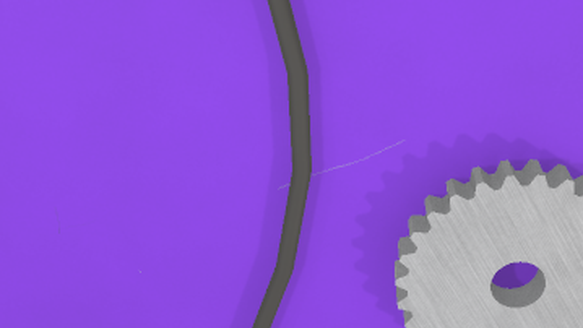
Depth to the gear located at (x=507, y=231), please. (Unit: inches)
I'd say 6.9 in.
how far away is the point at (x=463, y=258) from the camera in this shot
(Unit: inches)
Looks like 7.0 in.
What distance separates the point at (x=57, y=202) from the camera? (Unit: inches)
7.5 in, roughly.
How far away from the viewer does the point at (x=122, y=239) sit? (Unit: inches)
Looks like 7.6 in.
i need the depth for the point at (x=291, y=190)
(Unit: inches)
7.0 in, roughly.
In this picture, how far from the camera is the point at (x=517, y=143)? (Unit: inches)
6.8 in, roughly.
What is the distance between the point at (x=122, y=239) and the gear located at (x=507, y=231), measured point to point? (Unit: inches)
About 3.6 in apart.
